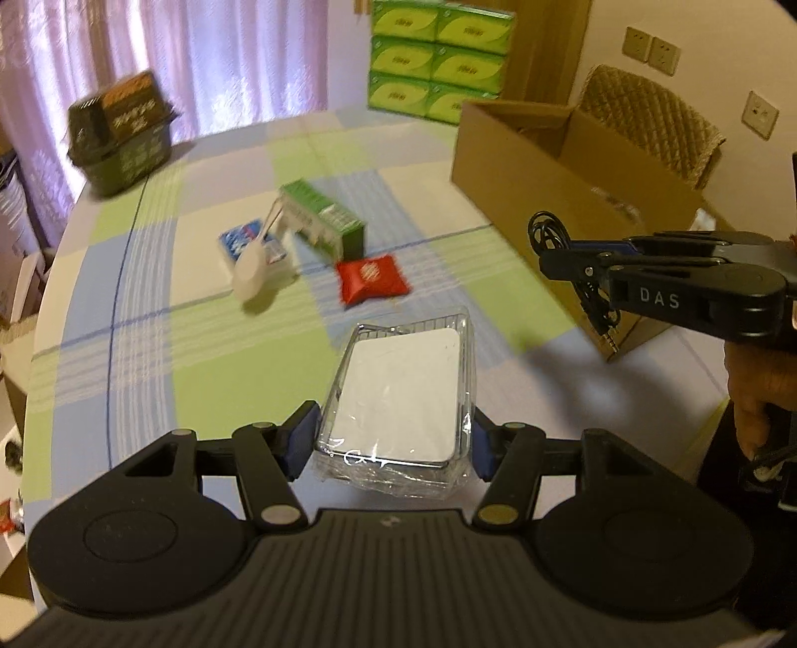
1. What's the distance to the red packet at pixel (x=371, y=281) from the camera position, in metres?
Somewhere near 0.348 m.
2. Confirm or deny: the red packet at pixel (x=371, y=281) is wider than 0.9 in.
yes
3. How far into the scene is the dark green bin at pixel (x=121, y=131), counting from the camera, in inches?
15.6 in or so.
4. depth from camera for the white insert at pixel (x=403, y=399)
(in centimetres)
It's roughly 14.3 cm from the lens.
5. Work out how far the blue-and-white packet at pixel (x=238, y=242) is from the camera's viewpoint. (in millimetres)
It's about 353 mm away.
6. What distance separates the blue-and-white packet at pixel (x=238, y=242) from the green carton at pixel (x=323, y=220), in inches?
Roughly 3.7 in in a straight line.
